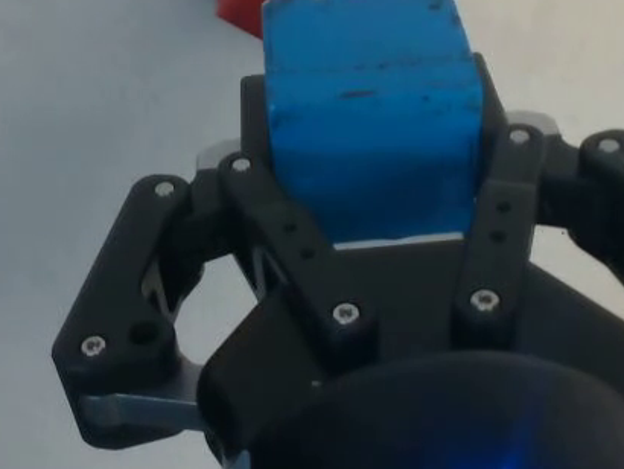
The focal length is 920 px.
What's the straight distance from the spot at pixel (x=548, y=29) over to the spot at pixel (x=8, y=82)? Measure in centimetres. Round it. Don't use digits.
Twenty-two centimetres
The spot at pixel (x=50, y=92) and the spot at pixel (x=178, y=463): which of them is farther from the lens?
The spot at pixel (x=178, y=463)
Roughly how far is the spot at pixel (x=178, y=463) from the spot at pixel (x=50, y=92) in the actual scene? Measure in centimetres. Round it. Don't use digits.
Twenty-eight centimetres
At what distance from the camera does the spot at pixel (x=548, y=29) appear? Measure in centimetres. Round it. Don't use digits.
Thirty-eight centimetres
In terms of depth, which comes first from the camera: the spot at pixel (x=44, y=315) or the spot at pixel (x=171, y=151)?
The spot at pixel (x=171, y=151)
